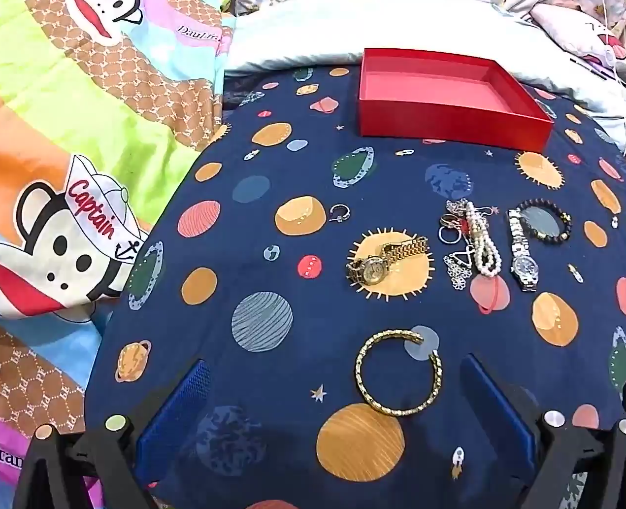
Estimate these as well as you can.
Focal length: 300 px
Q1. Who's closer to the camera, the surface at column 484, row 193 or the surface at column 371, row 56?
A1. The surface at column 484, row 193

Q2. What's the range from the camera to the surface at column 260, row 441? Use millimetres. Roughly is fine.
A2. 168 millimeters

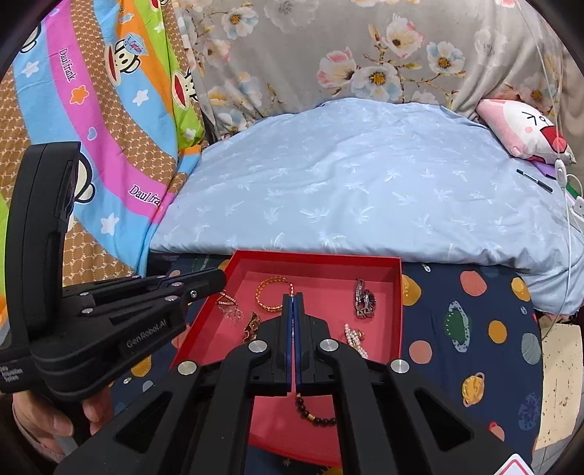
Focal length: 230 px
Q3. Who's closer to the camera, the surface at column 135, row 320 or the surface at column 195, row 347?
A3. The surface at column 135, row 320

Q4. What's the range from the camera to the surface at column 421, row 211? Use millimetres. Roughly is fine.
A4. 337 millimeters

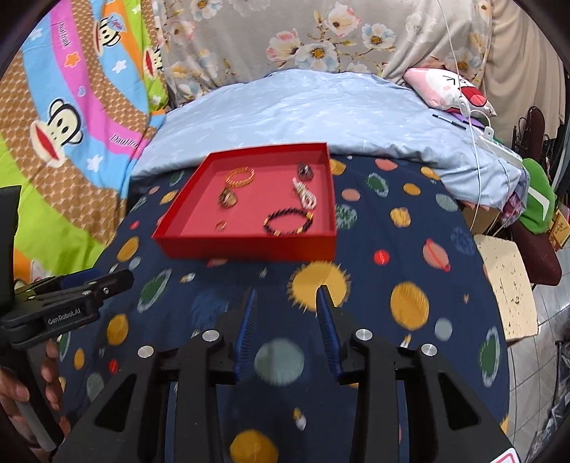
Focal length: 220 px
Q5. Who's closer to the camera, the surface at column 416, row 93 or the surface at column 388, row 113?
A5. The surface at column 388, row 113

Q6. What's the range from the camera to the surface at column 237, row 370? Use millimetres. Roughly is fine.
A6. 67 millimeters

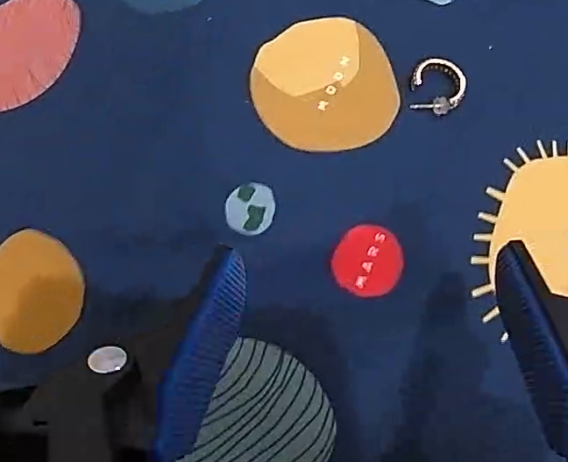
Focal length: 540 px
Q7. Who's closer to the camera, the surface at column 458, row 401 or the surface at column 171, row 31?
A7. The surface at column 458, row 401

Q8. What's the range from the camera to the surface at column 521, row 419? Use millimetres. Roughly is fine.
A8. 136 millimeters

